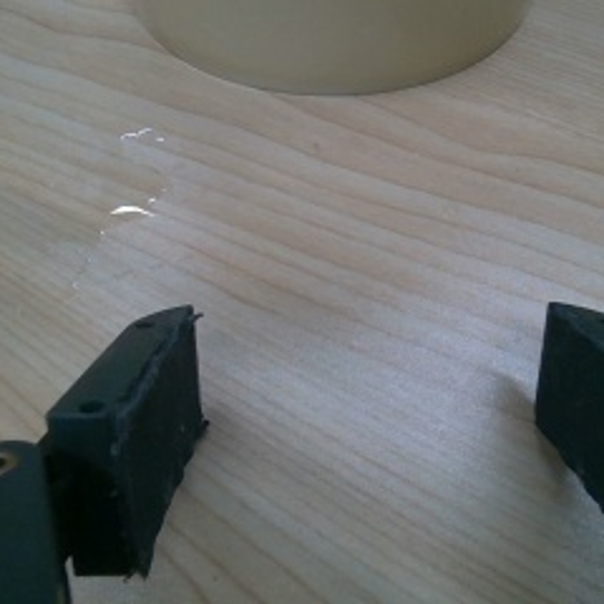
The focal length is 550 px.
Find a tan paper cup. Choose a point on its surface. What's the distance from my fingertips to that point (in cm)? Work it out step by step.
Where the fingertips would meet: pixel (366, 333), depth ≈ 11.2 cm
Tan paper cup: pixel (310, 46), depth ≈ 14.0 cm
Ahead = object depth − fingertip depth = 14.0 − 11.2 = 2.8 cm
Right of the fingertips ≈ -1.2 cm
Down from the fingertips ≈ -7.2 cm
Straight-line distance = √(ahead² + right² + down²) = √(2.8² + (-1.2)² + (-7.2)²) = 7.8 cm
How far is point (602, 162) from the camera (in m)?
0.140
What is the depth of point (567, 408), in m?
0.085
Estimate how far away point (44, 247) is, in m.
0.126
